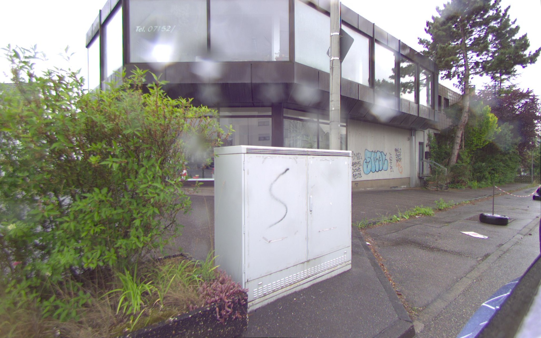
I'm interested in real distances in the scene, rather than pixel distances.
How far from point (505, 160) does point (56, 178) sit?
3168cm

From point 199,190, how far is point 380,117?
42.1ft

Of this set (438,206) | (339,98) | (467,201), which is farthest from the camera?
(467,201)

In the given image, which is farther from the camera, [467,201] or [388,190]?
[388,190]

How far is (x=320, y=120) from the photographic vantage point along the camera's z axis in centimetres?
1471

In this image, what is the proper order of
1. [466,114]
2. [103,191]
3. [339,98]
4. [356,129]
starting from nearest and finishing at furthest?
[103,191], [339,98], [356,129], [466,114]

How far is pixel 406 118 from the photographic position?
15.1 metres

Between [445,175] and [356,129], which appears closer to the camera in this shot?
[356,129]

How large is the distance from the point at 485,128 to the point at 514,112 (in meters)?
7.55

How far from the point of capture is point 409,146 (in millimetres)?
17674

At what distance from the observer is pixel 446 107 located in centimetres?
1910

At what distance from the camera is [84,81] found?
1971 millimetres

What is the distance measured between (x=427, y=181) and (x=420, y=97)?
5.05m

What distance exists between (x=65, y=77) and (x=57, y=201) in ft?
2.94

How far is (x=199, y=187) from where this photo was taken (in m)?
2.56

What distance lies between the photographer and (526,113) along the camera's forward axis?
22.8 m

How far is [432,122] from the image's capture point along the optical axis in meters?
17.1

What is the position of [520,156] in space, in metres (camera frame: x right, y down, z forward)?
(22.03, -0.77, 24.35)

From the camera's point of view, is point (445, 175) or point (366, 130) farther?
point (445, 175)

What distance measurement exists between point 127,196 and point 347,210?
667 centimetres

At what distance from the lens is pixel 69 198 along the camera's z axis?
196 centimetres

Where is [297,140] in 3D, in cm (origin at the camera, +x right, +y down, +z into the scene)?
(126, -99, 1129)

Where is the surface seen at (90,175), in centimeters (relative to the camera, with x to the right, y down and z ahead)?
(-118, 6, 187)
